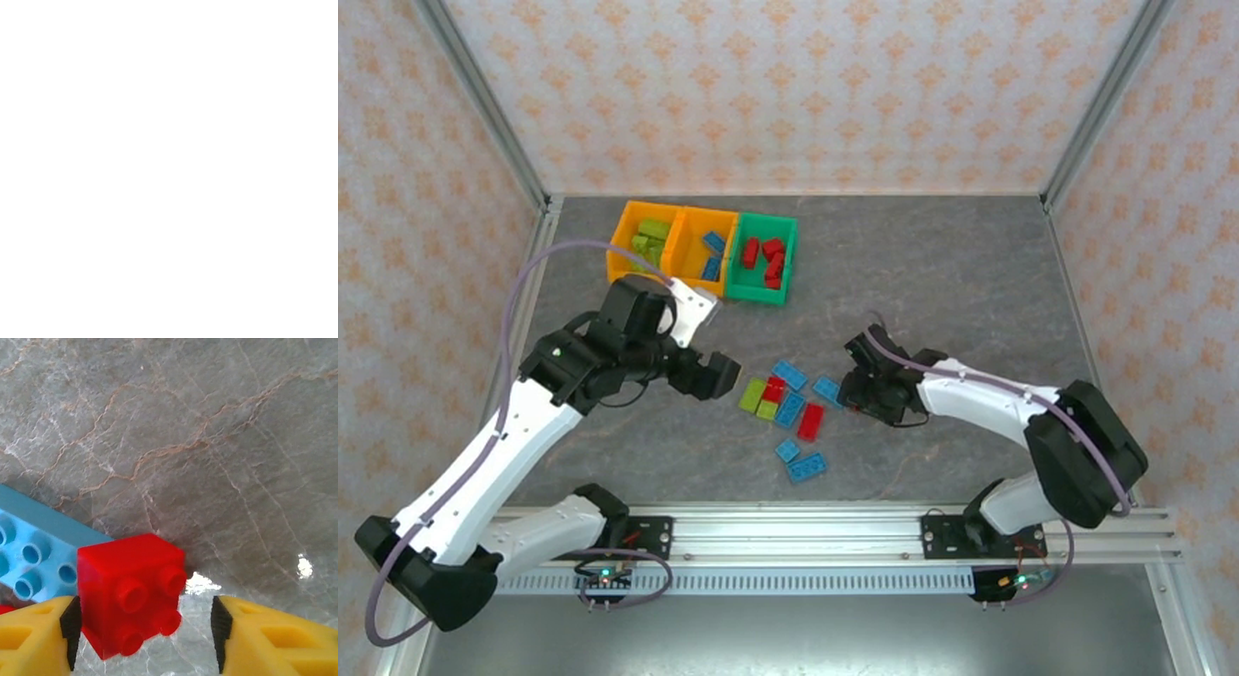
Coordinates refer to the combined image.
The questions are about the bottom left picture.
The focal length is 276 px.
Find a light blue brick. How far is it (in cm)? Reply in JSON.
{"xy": [16, 542], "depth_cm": 10.7}
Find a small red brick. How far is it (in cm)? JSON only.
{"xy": [128, 591], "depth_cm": 7.9}
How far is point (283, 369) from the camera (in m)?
0.084
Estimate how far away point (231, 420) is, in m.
0.092
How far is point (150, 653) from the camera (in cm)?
12.3
